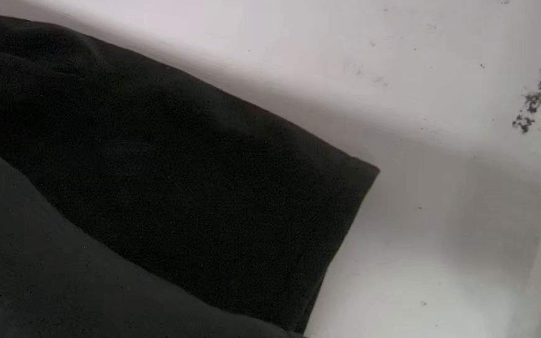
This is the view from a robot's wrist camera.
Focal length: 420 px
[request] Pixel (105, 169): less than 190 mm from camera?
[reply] No
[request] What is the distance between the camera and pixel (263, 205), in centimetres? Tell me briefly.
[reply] Looking through the camera, pixel (263, 205) is about 32.2 cm away.
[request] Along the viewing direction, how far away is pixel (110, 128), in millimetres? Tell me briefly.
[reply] The distance from the camera to pixel (110, 128) is 339 mm.
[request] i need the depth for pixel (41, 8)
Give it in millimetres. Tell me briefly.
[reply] Along the camera's viewing axis, pixel (41, 8) is 388 mm out.
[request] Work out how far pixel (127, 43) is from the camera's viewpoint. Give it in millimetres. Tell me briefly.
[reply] Looking through the camera, pixel (127, 43) is about 377 mm away.
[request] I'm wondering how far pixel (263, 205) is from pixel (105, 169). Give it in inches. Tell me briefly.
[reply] The straight-line distance between pixel (105, 169) and pixel (263, 205) is 5.3 in.
